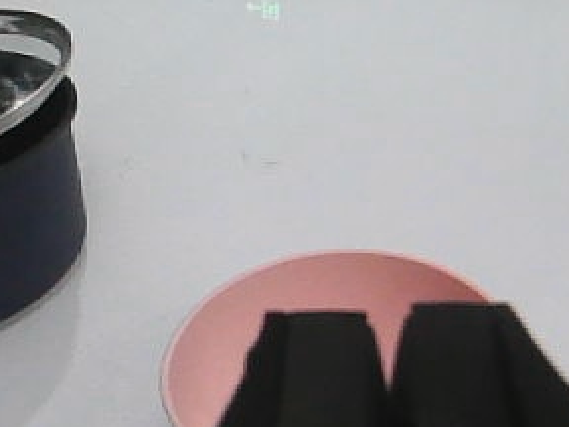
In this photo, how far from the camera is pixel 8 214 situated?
0.46 metres

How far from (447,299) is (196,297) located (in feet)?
0.48

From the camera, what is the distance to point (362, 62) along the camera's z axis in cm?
73.7

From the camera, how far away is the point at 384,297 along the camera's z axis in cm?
42.8

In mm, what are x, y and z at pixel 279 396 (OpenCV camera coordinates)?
(0, 17, 94)

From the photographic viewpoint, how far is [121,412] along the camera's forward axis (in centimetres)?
43.9

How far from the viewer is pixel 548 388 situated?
0.304ft

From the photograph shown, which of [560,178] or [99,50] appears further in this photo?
[99,50]

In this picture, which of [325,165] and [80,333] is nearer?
[80,333]

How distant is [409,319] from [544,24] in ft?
2.37

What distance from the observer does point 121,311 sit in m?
0.50

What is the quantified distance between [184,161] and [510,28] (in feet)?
1.05

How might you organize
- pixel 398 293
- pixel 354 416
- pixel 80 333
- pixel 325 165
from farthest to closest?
pixel 325 165, pixel 80 333, pixel 398 293, pixel 354 416

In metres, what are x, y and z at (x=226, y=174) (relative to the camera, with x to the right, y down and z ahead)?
(-0.036, -0.024, 0.604)

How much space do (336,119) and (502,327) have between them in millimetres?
560

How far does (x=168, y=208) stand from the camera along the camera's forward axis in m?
0.57

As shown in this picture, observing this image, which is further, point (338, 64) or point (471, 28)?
point (471, 28)

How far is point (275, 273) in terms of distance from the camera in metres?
0.42

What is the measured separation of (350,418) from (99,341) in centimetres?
40.2

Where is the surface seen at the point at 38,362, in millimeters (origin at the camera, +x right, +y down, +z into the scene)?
(-112, 67, 469)

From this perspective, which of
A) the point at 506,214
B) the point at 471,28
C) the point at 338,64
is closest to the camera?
the point at 506,214

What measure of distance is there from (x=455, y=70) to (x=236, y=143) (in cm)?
19.0

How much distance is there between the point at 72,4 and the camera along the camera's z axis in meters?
0.87
